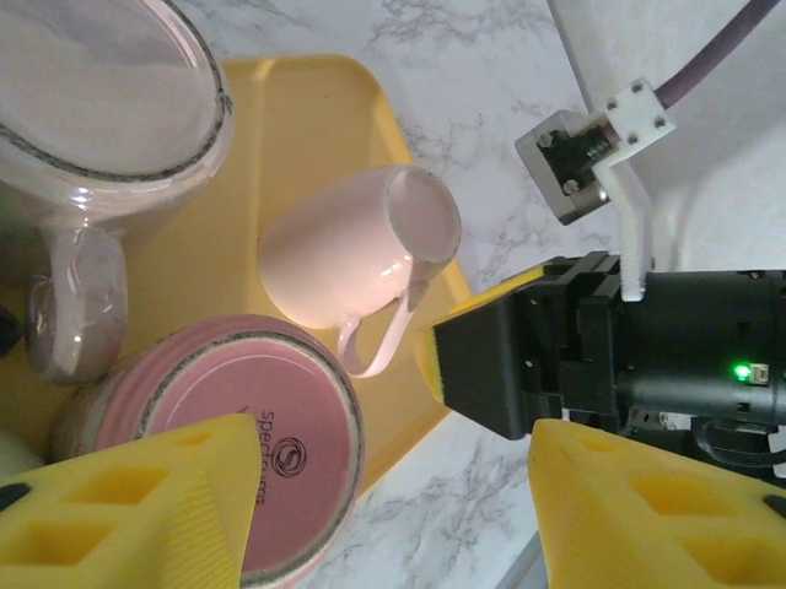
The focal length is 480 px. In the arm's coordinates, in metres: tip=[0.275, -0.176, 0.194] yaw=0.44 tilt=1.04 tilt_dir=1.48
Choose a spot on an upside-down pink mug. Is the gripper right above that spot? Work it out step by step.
Upside-down pink mug: pixel (307, 423)
Where the gripper would land: (148, 443)
Error right in the image ≈ 0.019 m
Error up in the image ≈ 0.007 m
Image right, in the arm's axes = (cos(yaw), sin(yaw)) = (cos(0.44), sin(0.44)) = (0.905, 0.426)
Image up, in the arm's axes = (-sin(yaw), cos(yaw)) = (-0.426, 0.905)
Move = error right × image right + error up × image up = 0.019 × (0.905, 0.426) + 0.007 × (-0.426, 0.905) = (0.014, 0.014) m
Target = tip + move = (0.275, -0.176) + (0.014, 0.014) = (0.289, -0.162) m
Distance to move = √(0.014² + 0.014²) = 0.01980 m
Lined up (within 0.02 m)? 0.01980 < 0.02, so yes
